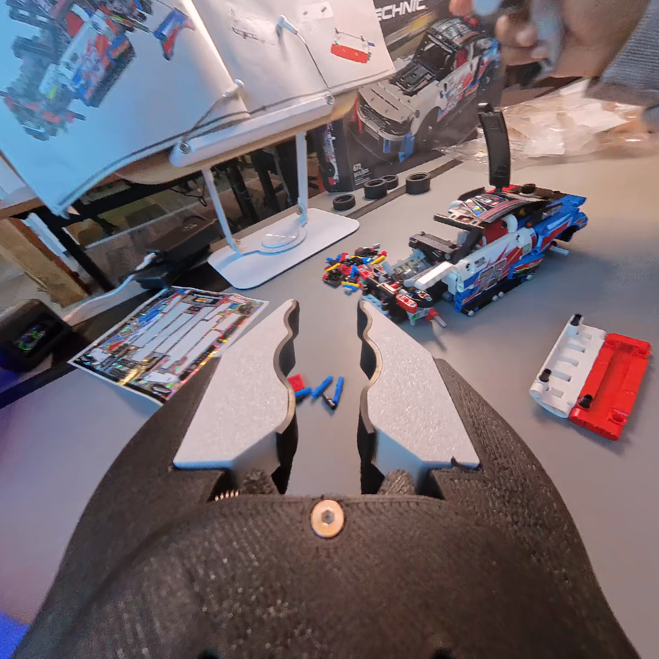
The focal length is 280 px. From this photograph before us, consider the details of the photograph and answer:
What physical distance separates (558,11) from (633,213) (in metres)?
0.228

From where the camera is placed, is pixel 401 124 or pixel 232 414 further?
pixel 401 124

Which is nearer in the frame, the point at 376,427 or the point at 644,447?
the point at 376,427

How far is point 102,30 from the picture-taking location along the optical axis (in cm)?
23.7

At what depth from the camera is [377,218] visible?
45.6 cm

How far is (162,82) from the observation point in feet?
0.849

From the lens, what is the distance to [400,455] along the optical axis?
0.216ft

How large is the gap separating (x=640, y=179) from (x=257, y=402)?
576 mm

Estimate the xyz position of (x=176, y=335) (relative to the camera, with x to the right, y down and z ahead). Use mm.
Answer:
(-180, 7, 327)

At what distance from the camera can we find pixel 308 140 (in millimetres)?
1730

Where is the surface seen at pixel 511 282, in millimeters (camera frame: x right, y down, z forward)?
(180, -46, 273)

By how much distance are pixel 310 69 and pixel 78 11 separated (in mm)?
222

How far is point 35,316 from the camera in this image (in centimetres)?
34.7

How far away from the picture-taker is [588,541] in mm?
139

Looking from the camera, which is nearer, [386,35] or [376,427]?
[376,427]

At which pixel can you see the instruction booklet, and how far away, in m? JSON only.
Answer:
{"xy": [278, 46], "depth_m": 0.318}

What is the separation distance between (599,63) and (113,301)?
2.098 feet

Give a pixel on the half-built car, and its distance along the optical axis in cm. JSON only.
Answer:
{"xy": [492, 256], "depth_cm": 25.1}

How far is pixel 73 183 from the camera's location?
10.54 inches
